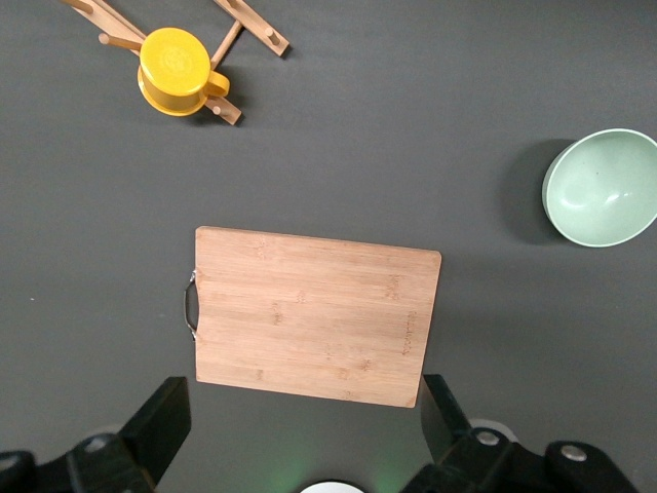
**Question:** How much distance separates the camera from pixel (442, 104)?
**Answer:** 0.488 m.

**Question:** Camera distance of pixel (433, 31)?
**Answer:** 0.468 m.

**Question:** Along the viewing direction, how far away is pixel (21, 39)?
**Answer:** 0.498 m.

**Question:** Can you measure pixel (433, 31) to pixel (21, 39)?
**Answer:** 0.512 m.

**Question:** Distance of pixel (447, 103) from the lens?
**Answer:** 0.487 m.

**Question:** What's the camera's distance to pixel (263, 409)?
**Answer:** 0.615 m.

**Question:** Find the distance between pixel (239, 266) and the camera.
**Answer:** 0.545 m.

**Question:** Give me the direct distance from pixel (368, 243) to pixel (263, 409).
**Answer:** 0.309 m.

